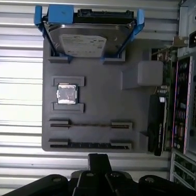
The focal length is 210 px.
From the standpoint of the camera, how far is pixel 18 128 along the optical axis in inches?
14.36

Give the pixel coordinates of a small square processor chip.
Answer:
(66, 93)

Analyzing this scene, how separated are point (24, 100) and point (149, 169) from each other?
26.6cm

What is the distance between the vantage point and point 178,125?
0.358 metres

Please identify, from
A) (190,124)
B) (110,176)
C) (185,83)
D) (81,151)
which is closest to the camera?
(110,176)

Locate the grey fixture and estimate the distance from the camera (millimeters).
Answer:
(99, 84), 368 millimeters

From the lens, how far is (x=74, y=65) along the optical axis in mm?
363

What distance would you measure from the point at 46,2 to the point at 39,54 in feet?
0.310

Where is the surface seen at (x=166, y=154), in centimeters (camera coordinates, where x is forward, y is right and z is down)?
(38.8, 12.9, 10.7)

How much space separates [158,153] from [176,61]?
175mm

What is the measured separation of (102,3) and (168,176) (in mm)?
343

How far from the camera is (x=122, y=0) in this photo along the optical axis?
0.378 m

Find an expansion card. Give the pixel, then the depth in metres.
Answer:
(160, 125), 0.305 metres

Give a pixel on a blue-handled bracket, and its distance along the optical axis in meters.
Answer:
(61, 14), 0.213 meters

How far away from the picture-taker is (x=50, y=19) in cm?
21.1

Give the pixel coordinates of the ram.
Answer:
(90, 124)

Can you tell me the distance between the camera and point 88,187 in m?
0.096

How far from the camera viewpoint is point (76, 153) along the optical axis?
375mm

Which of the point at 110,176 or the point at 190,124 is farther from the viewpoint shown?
the point at 190,124

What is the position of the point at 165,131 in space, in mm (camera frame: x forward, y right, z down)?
(305, 99, 49)

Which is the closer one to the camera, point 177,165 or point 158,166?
point 177,165

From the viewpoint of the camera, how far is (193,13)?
0.359m
